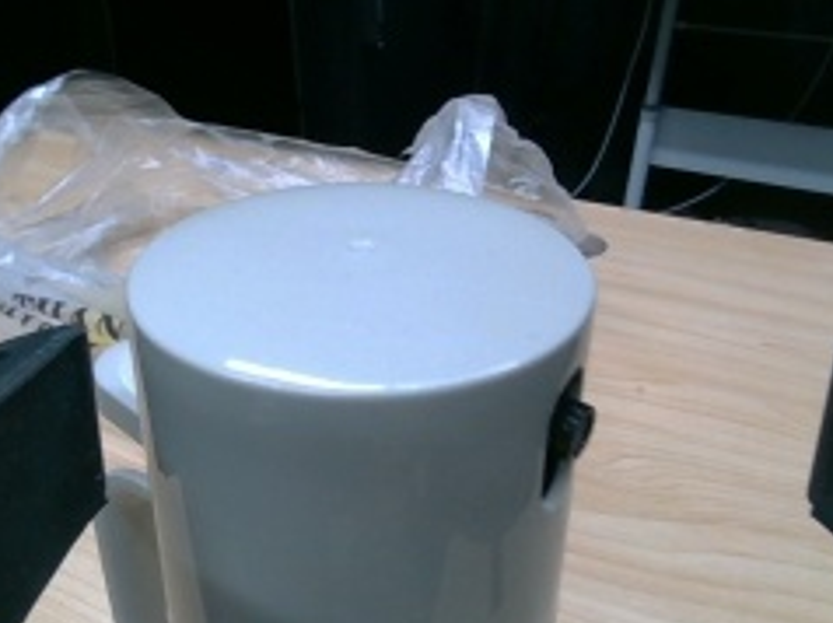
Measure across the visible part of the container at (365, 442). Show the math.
True size ≈ 4.9 cm
Opposite edges: (141, 435), (589, 435)
Size in the image = 589 − 141 = 448 px
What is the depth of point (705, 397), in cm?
38.5
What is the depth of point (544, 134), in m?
2.231
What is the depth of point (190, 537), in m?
0.085
